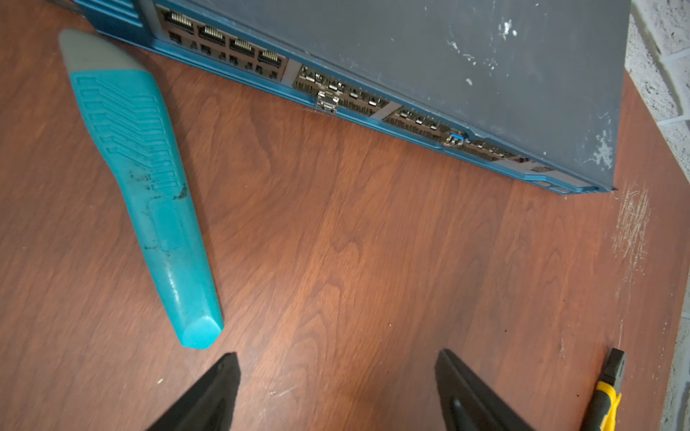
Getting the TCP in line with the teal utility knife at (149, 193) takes 9.6 cm left and 4.5 cm up.
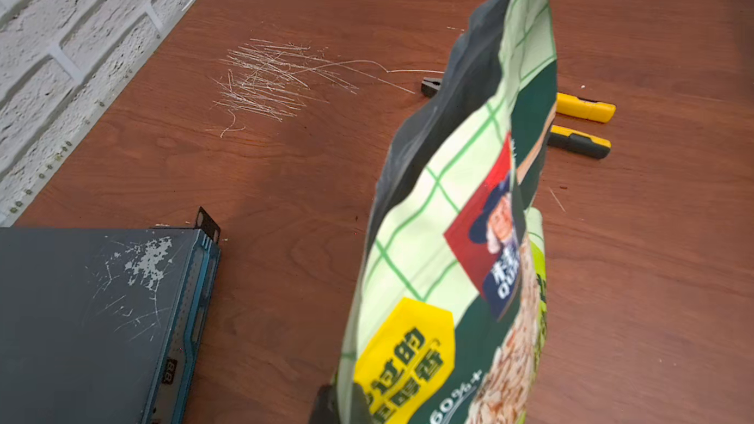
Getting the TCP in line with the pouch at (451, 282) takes 3.0 cm right and 2.0 cm up.
